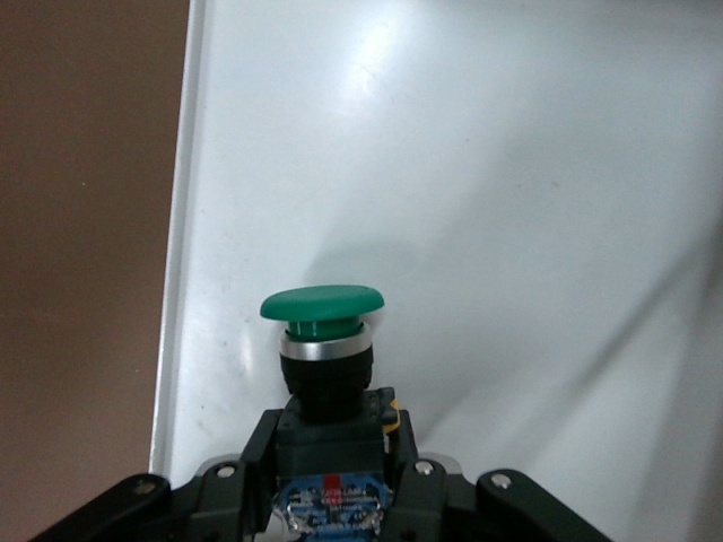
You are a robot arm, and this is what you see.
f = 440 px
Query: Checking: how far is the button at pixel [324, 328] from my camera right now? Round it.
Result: The camera is 0.14 m from the button at pixel [324, 328].
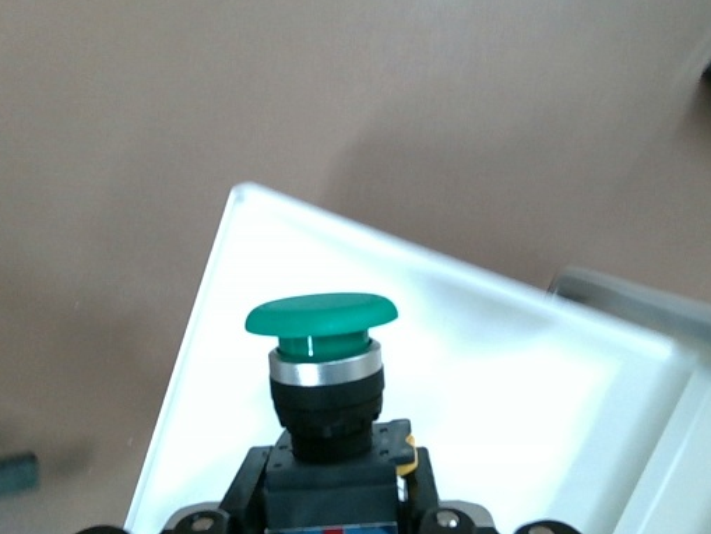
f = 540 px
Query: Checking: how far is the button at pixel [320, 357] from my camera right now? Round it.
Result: The camera is 0.13 m from the button at pixel [320, 357].
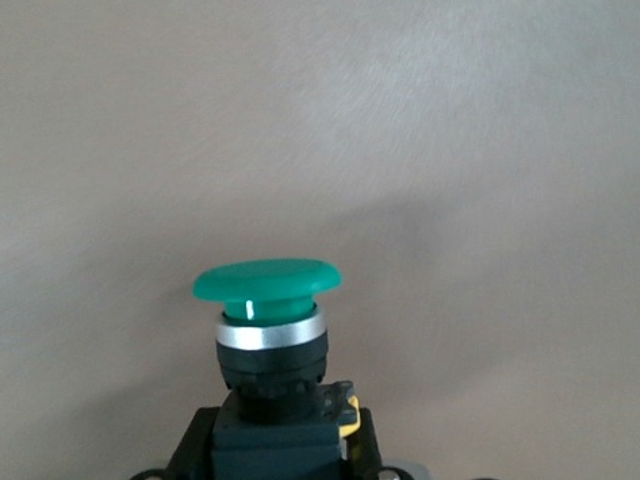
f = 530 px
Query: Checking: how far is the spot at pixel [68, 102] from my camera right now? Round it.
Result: The camera is 0.19 m from the spot at pixel [68, 102].
